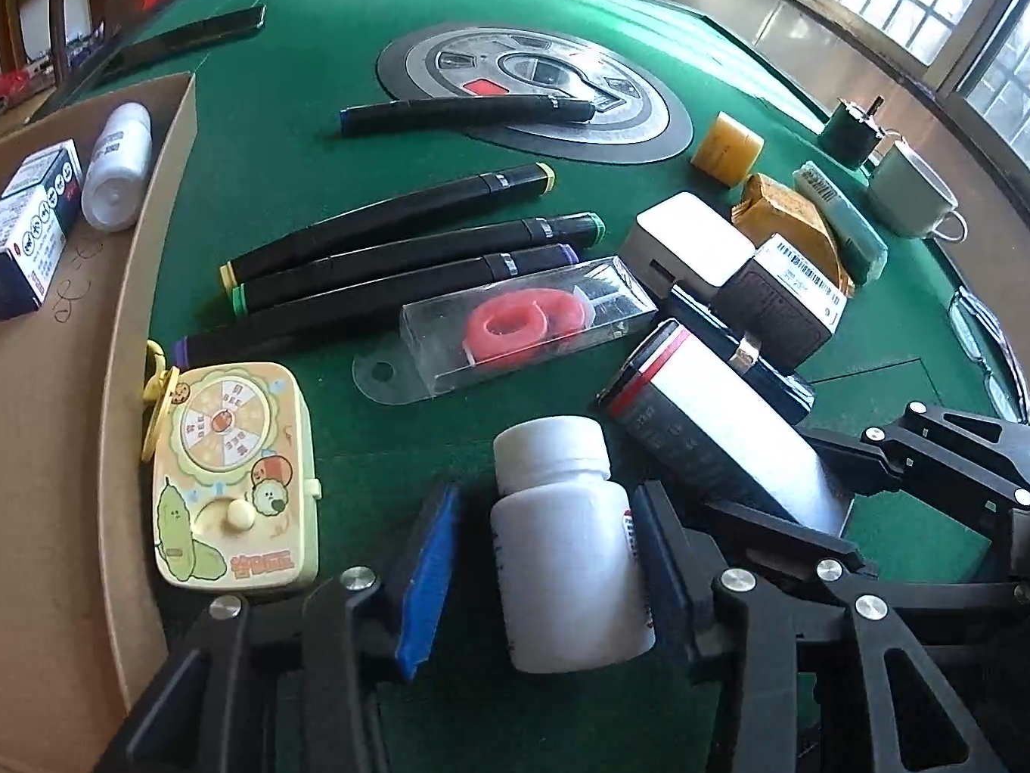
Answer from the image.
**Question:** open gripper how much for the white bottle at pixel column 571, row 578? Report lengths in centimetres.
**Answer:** 3.3 cm

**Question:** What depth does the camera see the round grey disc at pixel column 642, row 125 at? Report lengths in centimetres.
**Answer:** 27.8 cm

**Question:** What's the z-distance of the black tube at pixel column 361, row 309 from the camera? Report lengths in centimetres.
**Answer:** 13.9 cm

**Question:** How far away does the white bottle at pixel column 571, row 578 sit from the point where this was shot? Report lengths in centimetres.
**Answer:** 9.3 cm

